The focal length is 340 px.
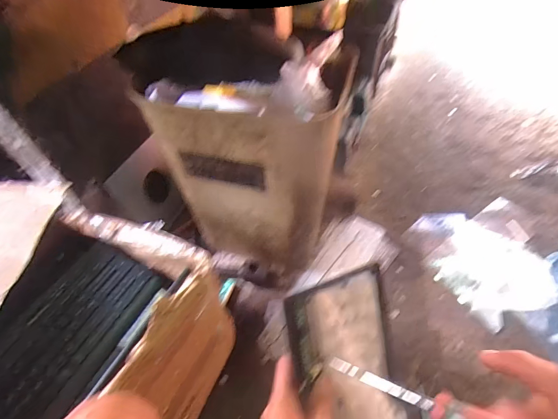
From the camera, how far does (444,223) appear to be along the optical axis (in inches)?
38.48

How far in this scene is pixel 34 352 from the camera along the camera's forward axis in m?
0.487

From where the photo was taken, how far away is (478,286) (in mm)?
838

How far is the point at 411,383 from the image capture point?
738 millimetres

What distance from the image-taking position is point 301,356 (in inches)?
12.60

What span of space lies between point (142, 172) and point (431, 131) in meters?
0.996

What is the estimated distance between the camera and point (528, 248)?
909 mm

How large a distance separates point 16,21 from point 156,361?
55.2cm

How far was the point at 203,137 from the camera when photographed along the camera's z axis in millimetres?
574

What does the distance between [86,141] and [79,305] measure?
362 mm

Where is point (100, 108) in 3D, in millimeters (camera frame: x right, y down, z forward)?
(-387, -219, 729)

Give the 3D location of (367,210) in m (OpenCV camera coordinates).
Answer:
(0.275, 0.004, 1.042)

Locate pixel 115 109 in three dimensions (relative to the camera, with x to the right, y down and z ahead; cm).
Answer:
(-37.2, -22.6, 76.2)

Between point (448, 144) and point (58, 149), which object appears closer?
point (58, 149)

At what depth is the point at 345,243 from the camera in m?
0.953

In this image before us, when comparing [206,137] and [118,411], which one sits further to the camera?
[206,137]

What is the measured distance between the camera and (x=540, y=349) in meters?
0.758

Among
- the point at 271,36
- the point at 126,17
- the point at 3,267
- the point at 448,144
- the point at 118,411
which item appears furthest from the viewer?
the point at 448,144

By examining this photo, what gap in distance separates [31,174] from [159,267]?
35.6cm

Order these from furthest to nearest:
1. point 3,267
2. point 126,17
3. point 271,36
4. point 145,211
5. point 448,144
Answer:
point 448,144 → point 145,211 → point 126,17 → point 271,36 → point 3,267

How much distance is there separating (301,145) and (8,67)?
475 millimetres

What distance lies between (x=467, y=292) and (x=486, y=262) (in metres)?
0.117

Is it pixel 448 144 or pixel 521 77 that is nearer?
pixel 448 144
